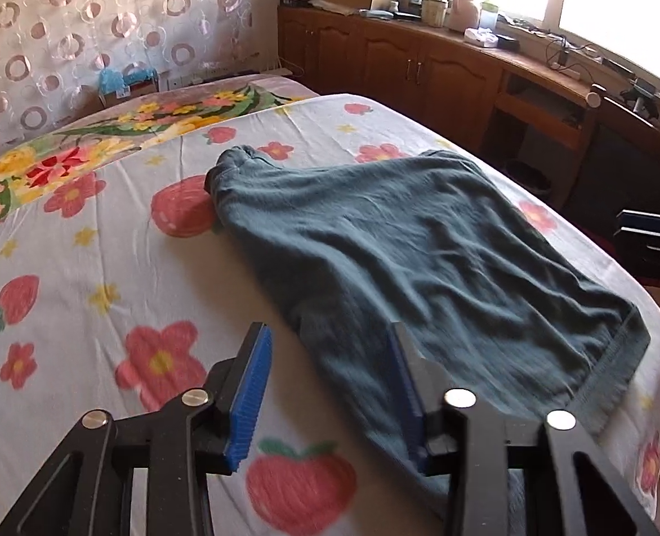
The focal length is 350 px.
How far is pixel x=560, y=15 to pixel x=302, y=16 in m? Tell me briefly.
The straight-line distance between pixel x=560, y=15 and pixel x=302, y=16 is 1.29 metres.
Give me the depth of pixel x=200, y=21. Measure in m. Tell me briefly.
The distance between the lens and pixel x=200, y=21 is 1.36 metres.
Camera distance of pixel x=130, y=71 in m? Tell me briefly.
Measured from the camera, pixel x=130, y=71 is 1.33 metres away.
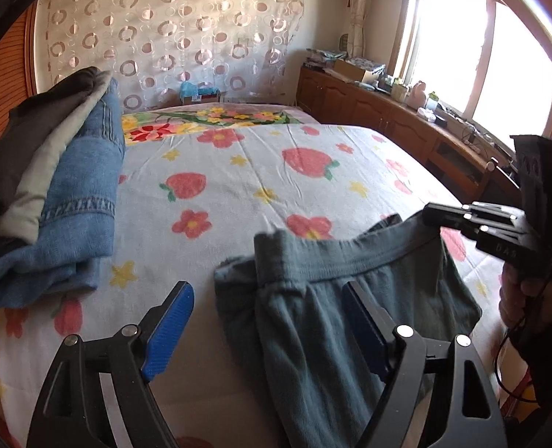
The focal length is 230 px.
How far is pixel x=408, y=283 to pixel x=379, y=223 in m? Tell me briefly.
The straight-line distance between pixel x=408, y=283 and pixel x=379, y=223 is 0.07 metres.
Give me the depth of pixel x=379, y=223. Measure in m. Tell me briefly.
The distance between the lens and pixel x=379, y=223 is 0.20 metres.
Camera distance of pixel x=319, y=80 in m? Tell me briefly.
Measured from the camera, pixel x=319, y=80 is 1.59 metres away.
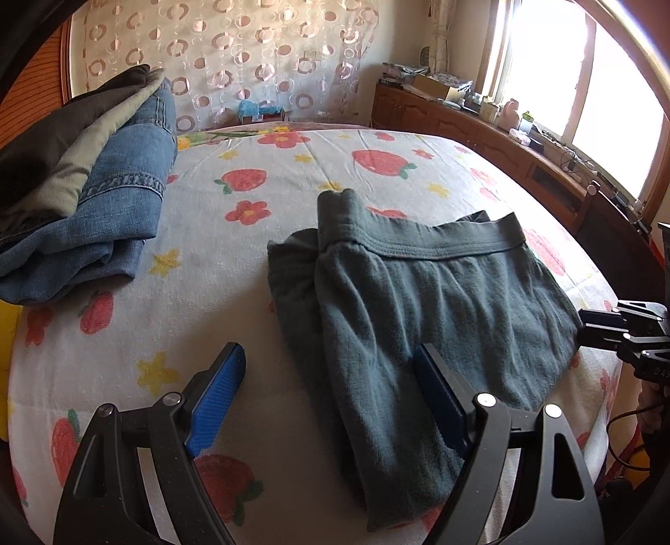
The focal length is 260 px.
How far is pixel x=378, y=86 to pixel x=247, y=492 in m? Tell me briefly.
The straight-line distance between pixel x=378, y=86 and pixel x=247, y=492 is 2.24 metres.
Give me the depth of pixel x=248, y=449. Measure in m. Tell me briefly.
The distance between the lens and pixel x=248, y=449 is 0.09 metres.
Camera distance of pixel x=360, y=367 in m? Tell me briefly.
Measured from the camera, pixel x=360, y=367 is 0.09 metres away.
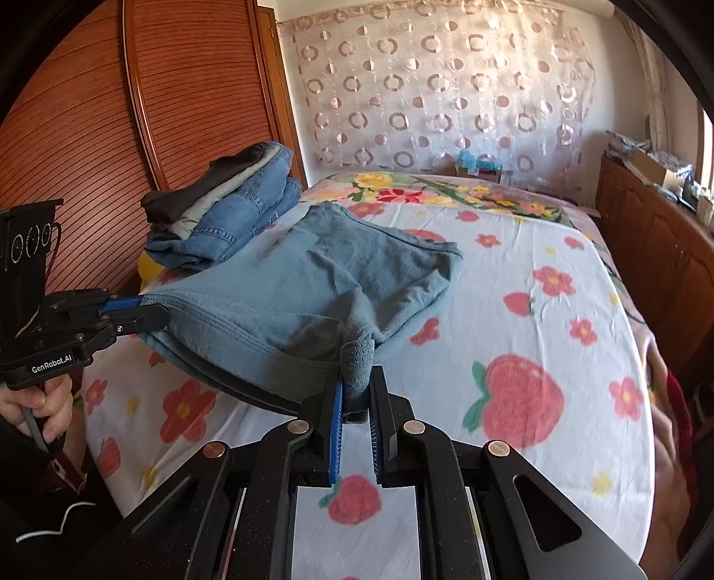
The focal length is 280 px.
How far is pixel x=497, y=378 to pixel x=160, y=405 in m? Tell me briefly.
The straight-line distance between pixel x=497, y=378 and pixel x=160, y=405 is 0.29 metres.
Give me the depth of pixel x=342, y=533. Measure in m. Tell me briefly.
The distance between the lens and pixel x=342, y=533 is 0.13 metres.
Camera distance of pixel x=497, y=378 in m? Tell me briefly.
Measured from the camera, pixel x=497, y=378 is 0.19 metres away.
